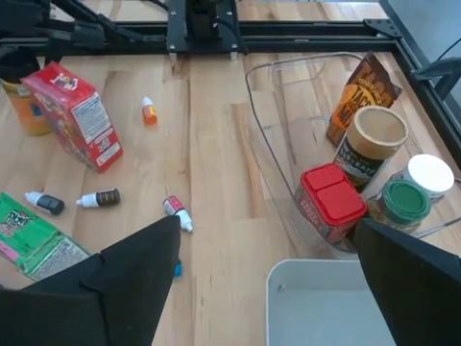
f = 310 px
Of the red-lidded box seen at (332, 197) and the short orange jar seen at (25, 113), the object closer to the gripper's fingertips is the red-lidded box.
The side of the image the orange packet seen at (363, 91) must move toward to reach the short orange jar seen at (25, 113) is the left.
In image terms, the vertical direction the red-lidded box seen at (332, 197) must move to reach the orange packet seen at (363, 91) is up.
